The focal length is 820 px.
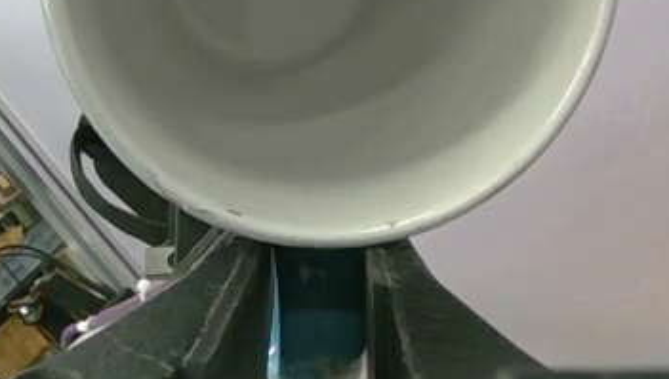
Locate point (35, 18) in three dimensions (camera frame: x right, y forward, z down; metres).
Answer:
(-0.281, 0.764, -0.162)

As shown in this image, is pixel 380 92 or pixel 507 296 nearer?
pixel 380 92

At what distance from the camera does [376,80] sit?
15.8 centimetres

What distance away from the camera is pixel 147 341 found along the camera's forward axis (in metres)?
0.09

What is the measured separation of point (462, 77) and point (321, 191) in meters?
0.04

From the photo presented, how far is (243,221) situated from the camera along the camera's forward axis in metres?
0.11

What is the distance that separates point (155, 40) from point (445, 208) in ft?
0.19

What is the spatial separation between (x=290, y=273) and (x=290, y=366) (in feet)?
0.05

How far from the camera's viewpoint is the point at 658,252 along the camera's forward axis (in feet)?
2.39

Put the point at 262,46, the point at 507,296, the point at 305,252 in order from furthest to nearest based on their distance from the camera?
the point at 507,296 → the point at 262,46 → the point at 305,252

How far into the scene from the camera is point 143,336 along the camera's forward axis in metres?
0.09

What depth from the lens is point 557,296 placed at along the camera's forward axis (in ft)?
2.52

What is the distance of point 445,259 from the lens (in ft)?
2.54

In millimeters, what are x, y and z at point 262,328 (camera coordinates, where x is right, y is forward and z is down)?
(-10, 119, 20)

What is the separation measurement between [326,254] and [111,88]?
4.6 cm

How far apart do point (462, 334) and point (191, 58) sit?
0.285ft

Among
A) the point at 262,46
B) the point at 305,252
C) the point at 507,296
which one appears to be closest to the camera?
the point at 305,252

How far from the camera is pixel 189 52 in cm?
15.4

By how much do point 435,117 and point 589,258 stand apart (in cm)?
64.4

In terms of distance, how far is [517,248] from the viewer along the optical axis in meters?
0.76

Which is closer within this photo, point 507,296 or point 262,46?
point 262,46

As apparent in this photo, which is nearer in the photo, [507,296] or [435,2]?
[435,2]

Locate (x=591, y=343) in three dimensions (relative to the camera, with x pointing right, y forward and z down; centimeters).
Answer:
(24.3, 78.0, 14.5)
